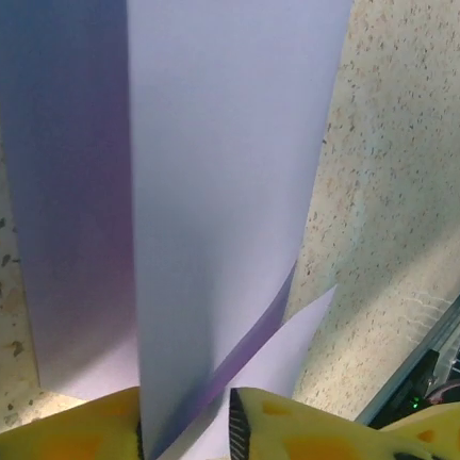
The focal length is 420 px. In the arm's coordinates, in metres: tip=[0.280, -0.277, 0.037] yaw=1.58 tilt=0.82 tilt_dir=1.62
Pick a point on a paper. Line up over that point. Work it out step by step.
Paper: at (163, 122)
Spot straight below the gripper: (180, 397)
Error right in the picture ≈ 0.011 m (as if seen from straight overhead; perspective puts the point's pixel left of the landing spot)
Error up in the picture ≈ 0.059 m
Picture right, in the arm's axes = (cos(yaw), sin(yaw)) = (cos(1.58), sin(1.58)) = (-0.009, 1.000)
Picture up, in the arm's axes = (-sin(yaw), cos(yaw)) = (-1.000, -0.009)
Move = error right × picture right + error up × picture up = 0.011 × (-0.009, 1.000) + 0.059 × (-1.000, -0.009) = (-0.059, 0.010) m
New position = tip + move = (0.280, -0.277) + (-0.059, 0.010) = (0.221, -0.267) m
Length of the move = √((-0.059)² + 0.010²) = 0.060 m
Lined up before the move (within 0.02 m)? 0.060 ≥ 0.02, so no
